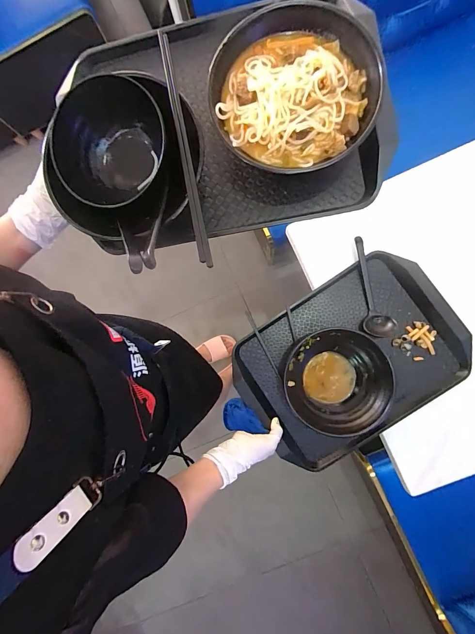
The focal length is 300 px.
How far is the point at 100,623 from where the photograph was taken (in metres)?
1.386

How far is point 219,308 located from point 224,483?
2.983ft

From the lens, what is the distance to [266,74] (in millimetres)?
336

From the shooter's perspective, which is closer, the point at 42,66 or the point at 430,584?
the point at 430,584

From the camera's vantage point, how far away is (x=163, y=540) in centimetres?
151.6

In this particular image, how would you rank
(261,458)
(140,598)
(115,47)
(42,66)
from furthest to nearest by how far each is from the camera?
(140,598)
(42,66)
(261,458)
(115,47)

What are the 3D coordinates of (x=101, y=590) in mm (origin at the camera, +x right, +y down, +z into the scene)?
(-663, 1328, 1437)

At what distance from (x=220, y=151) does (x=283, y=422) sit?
0.499 meters

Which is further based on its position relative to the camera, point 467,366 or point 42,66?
point 42,66

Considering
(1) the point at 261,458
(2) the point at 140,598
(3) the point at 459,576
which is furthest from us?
(2) the point at 140,598

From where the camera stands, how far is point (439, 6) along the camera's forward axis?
0.896m

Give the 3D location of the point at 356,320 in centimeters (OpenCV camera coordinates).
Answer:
(24.4, 0.7, 60.4)

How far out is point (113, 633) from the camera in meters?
1.298

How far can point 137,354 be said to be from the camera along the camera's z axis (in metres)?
0.427

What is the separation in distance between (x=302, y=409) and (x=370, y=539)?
105.4 centimetres

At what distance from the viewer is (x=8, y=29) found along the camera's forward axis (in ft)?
3.677

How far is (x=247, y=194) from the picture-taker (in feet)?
1.320

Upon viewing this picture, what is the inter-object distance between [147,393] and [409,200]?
2.117ft

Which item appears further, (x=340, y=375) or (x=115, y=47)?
(x=340, y=375)

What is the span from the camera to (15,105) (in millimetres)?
1272

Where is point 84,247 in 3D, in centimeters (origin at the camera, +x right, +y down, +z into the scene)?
(-68.8, -31.1, 133.0)

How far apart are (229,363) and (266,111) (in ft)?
3.728

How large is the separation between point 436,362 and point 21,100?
1789 mm
